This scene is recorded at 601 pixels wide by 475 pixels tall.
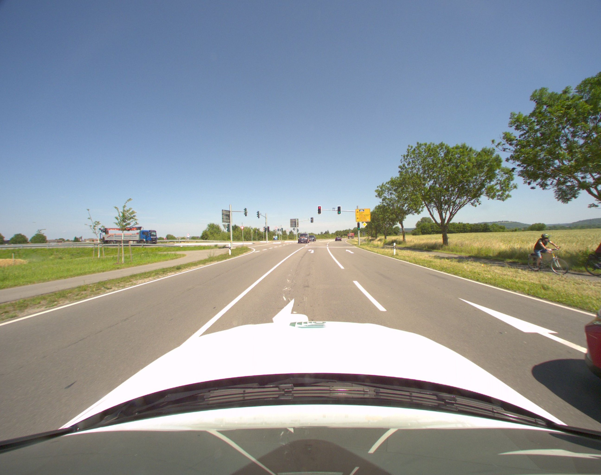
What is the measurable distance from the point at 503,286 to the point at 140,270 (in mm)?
16008

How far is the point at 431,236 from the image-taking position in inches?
1871

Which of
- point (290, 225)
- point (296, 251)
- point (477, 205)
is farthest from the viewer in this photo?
point (290, 225)

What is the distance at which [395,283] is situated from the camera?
7095mm

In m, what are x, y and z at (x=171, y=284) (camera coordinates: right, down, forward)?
(-4.49, 1.59, 7.60)

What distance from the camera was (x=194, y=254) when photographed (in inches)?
932

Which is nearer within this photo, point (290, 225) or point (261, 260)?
point (261, 260)

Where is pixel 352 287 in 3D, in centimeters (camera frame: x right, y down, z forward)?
(140, 148, 655)

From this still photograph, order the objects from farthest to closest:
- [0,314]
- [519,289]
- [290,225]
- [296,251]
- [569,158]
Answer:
1. [290,225]
2. [296,251]
3. [569,158]
4. [519,289]
5. [0,314]

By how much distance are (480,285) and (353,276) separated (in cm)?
386

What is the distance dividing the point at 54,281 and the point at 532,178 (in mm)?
26134

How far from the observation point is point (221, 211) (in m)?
30.5

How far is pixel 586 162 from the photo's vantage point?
10.7 m

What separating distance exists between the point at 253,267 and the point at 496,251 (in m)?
18.8

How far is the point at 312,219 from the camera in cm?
5927

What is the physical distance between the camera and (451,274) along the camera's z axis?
9053 mm

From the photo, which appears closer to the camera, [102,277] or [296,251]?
[102,277]

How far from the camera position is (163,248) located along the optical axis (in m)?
36.5

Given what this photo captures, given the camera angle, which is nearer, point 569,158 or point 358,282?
point 358,282

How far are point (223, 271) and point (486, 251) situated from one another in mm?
20382

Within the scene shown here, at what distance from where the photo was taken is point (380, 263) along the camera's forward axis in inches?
490

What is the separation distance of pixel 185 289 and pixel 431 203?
26.7m

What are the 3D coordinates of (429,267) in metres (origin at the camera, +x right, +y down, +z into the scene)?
(6.09, 1.49, 11.01)
